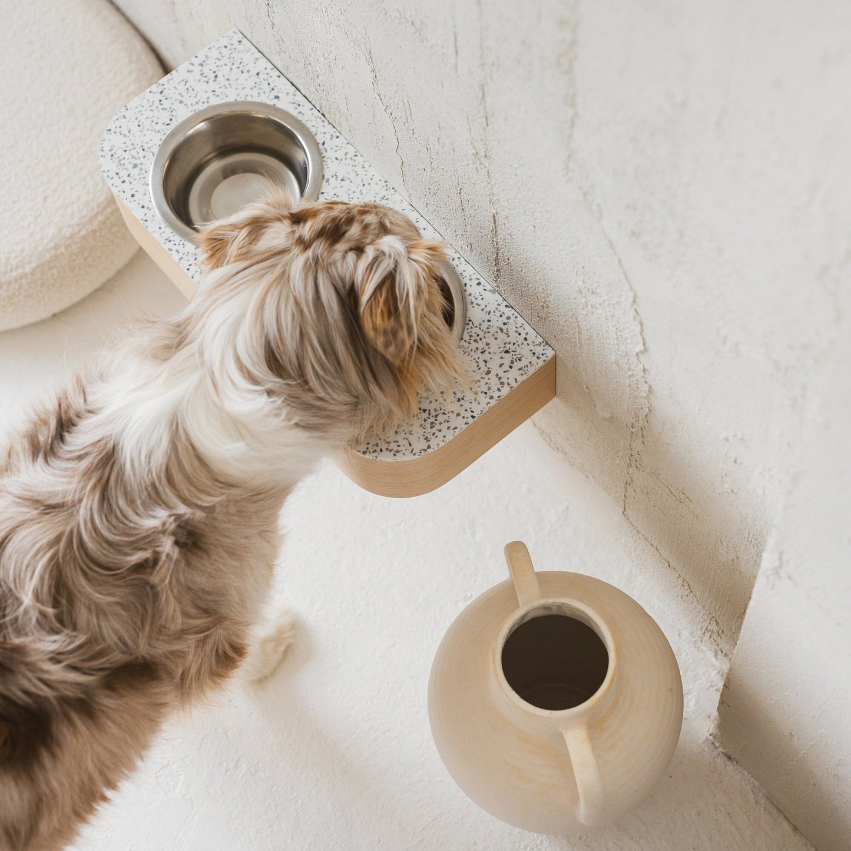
What would the elevated dog bowl stand located at [352, 179] measure tip to tip?
1. 0.47 m 2. 0.13 m 3. 0.20 m 4. 0.31 m
1.
What's the biggest dimension of the stainless steel bowl located at [231, 164]?
1. 0.26 m 2. 0.17 m
2.
Report the depth value at the elevated dog bowl stand located at [352, 179].
1. 0.35 m 2. 2.43 m 3. 1.27 m 4. 0.67 m
3.
